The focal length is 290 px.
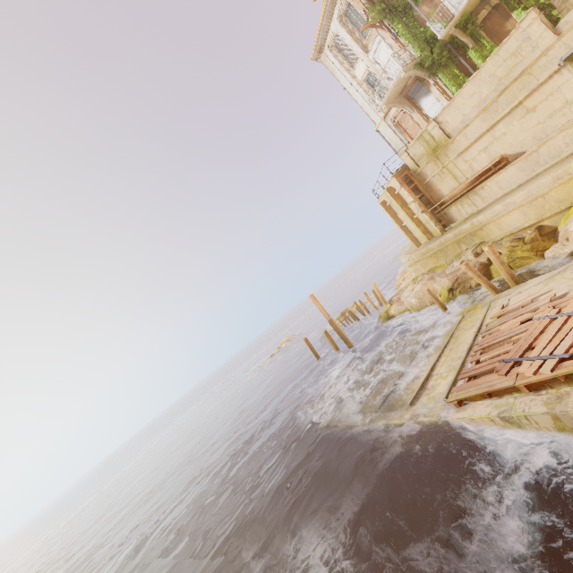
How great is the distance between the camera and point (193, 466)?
92.2 ft

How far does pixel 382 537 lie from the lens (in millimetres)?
7488

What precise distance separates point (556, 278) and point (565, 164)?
19.0 ft

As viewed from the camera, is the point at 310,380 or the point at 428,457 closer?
the point at 428,457

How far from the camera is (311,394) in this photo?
22312mm

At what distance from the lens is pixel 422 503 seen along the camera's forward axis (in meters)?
7.44

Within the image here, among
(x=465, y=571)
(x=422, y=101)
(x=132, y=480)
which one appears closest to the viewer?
(x=465, y=571)

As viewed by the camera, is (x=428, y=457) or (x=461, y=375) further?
(x=461, y=375)

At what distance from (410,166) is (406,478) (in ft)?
56.5

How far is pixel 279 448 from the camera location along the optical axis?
17375 millimetres

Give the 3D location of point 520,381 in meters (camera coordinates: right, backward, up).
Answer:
(5.34, -6.54, -2.18)

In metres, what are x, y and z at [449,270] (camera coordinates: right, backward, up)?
(9.22, -16.17, 0.88)

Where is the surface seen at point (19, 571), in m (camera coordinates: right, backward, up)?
(-45.65, -48.94, -48.71)

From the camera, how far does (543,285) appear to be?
32.7 ft

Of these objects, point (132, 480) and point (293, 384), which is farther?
point (132, 480)

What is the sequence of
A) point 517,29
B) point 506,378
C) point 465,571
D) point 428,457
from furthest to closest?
point 517,29 > point 428,457 > point 506,378 > point 465,571

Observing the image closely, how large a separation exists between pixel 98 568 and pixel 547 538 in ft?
97.7

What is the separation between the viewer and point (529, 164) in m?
13.7

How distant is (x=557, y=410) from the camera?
573cm

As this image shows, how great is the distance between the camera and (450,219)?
18156 mm

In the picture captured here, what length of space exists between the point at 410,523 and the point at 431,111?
23644 millimetres

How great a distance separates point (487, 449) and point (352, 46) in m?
26.7

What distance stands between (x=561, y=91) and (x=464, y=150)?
422 centimetres
